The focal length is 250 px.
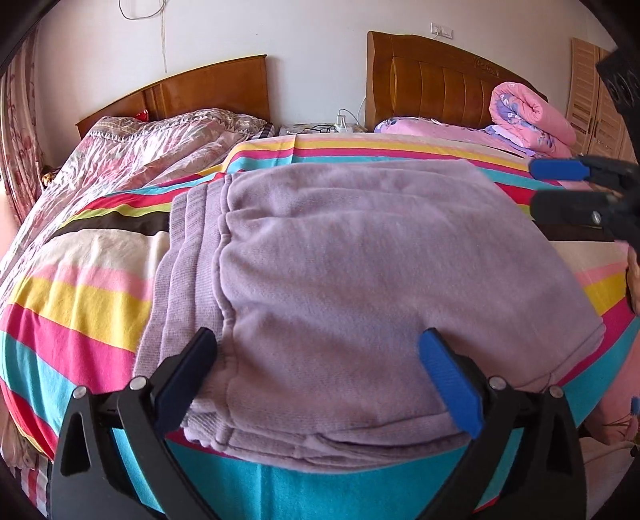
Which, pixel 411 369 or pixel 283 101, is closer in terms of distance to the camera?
pixel 411 369

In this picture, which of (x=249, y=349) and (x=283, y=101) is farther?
(x=283, y=101)

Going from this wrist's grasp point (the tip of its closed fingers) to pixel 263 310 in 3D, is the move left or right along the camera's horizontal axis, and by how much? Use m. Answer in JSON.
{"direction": "left", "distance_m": 0.026}

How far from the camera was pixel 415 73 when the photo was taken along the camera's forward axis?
107.7cm

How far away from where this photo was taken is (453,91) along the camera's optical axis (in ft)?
3.717

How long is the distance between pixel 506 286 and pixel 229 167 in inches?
15.50

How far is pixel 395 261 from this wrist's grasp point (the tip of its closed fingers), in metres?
0.056

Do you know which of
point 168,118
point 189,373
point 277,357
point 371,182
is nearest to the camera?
point 189,373

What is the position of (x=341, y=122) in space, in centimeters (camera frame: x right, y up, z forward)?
(12.7, 79.6, 122.4)

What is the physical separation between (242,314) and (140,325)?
9.6cm

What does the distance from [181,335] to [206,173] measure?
0.417 metres

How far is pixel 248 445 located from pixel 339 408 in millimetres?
43

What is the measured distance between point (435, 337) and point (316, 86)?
1.624 meters

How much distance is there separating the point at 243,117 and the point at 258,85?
236 millimetres

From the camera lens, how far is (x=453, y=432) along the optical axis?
78mm

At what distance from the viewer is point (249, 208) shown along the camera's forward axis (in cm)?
15.4

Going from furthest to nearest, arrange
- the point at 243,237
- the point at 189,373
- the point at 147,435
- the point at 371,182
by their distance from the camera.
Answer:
the point at 371,182
the point at 243,237
the point at 189,373
the point at 147,435

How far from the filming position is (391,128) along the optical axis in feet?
3.707

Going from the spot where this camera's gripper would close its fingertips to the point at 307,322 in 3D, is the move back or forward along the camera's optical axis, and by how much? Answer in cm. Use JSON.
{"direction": "back", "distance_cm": 2.3}

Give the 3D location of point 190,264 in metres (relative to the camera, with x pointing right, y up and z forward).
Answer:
(-0.077, -0.001, 0.134)

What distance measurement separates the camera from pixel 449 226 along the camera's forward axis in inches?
5.97

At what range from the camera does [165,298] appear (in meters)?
0.123

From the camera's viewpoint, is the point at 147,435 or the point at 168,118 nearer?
the point at 147,435

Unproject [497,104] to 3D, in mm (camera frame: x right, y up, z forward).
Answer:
(1204, 1069, 1056)

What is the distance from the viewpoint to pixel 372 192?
17.3 centimetres

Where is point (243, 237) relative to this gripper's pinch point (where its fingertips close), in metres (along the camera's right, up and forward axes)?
(-0.043, 0.049, 0.006)

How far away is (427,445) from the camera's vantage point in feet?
0.260
